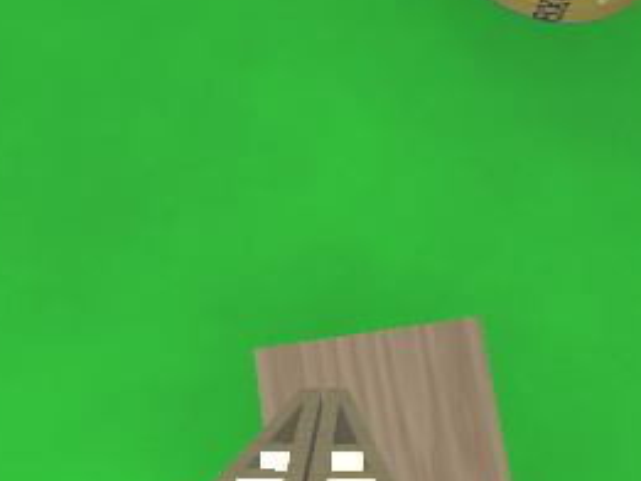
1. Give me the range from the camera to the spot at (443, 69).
0.222 m.
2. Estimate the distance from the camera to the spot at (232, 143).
0.216 m.
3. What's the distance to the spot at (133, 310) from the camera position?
0.205 m.
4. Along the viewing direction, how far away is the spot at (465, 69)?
0.223 m.
